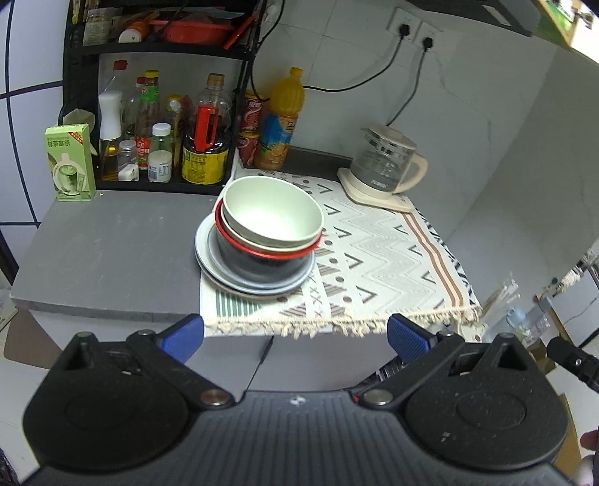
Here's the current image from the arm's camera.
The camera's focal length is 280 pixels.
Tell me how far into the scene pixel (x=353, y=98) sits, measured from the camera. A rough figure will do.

68 centimeters.

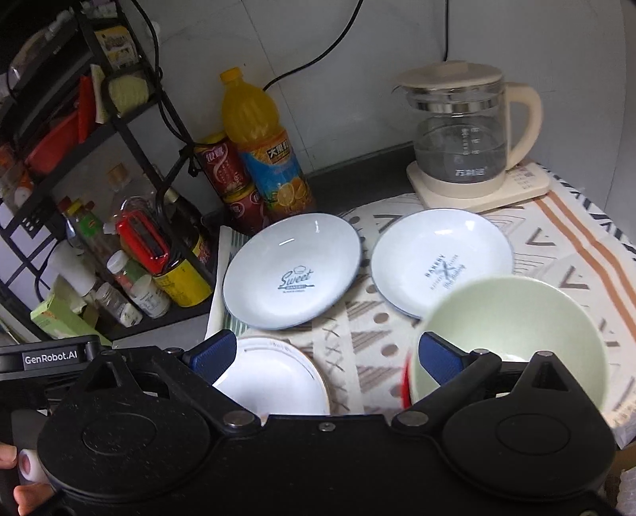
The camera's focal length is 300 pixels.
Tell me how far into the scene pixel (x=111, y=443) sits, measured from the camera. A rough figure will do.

4 centimeters.

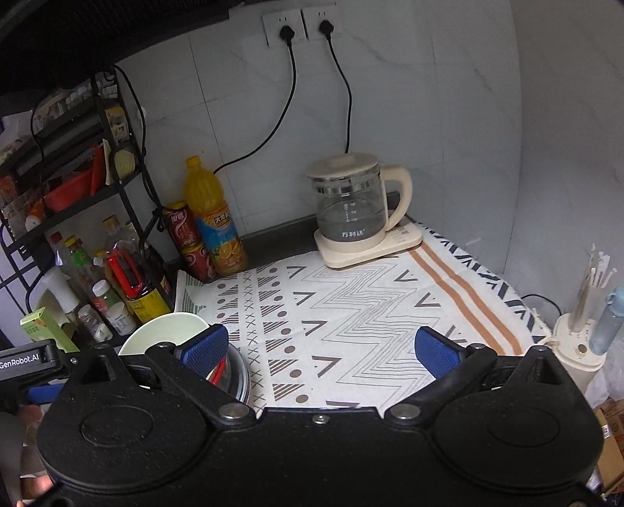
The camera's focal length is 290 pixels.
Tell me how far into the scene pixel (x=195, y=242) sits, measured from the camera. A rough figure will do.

60 centimeters.

